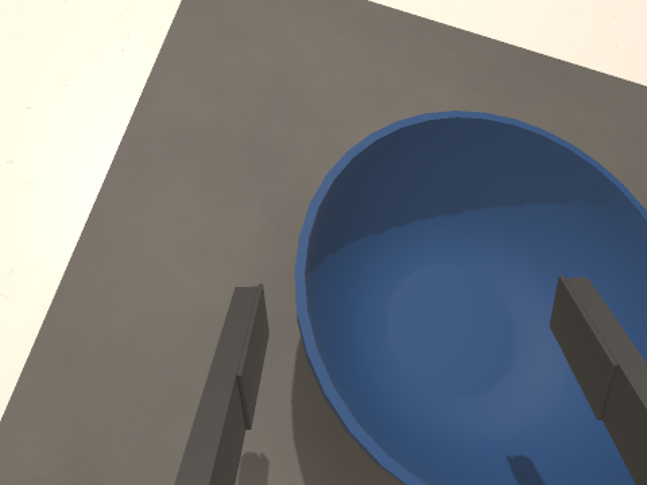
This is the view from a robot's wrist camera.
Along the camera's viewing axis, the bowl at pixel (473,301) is 220 mm out.
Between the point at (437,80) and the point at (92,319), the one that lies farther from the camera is the point at (437,80).
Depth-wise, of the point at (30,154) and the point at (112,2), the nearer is the point at (30,154).
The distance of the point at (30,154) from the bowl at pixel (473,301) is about 183 mm.
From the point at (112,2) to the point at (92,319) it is 151 mm.
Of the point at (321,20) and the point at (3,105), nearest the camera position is the point at (3,105).
